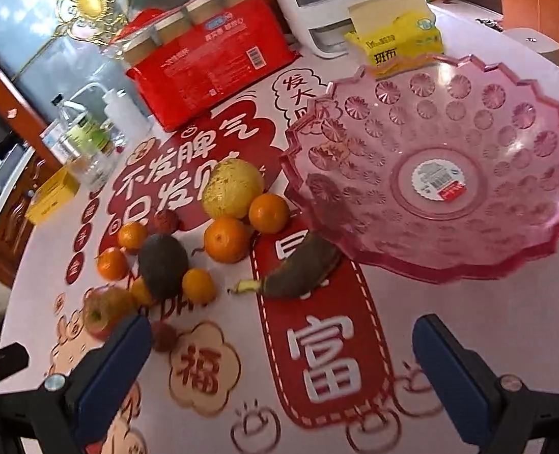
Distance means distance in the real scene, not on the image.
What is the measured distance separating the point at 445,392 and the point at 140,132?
2.244 ft

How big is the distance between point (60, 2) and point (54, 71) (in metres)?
0.18

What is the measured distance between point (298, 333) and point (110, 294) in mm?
201

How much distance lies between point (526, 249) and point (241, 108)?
1.555 feet

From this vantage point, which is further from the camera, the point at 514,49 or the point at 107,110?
the point at 107,110

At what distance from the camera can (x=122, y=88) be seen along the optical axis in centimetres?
63.3

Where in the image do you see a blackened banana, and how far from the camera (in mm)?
(301, 266), 255 mm

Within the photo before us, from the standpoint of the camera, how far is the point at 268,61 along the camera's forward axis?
519mm

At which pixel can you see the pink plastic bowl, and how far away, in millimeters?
[509,119], 239 millimeters

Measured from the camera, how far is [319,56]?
1.670 feet

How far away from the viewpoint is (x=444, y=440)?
0.506 ft

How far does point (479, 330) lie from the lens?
18.8 cm

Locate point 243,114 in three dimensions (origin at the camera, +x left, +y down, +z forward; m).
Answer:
(0.060, -0.187, 0.491)

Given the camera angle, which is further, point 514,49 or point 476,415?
point 514,49

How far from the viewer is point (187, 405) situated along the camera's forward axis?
24.1cm

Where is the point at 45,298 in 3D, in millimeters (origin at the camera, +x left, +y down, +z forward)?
(424, 129, 436)

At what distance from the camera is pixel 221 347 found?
10.44 inches

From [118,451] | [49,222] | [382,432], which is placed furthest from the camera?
[49,222]

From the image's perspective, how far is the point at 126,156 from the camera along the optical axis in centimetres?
59.1
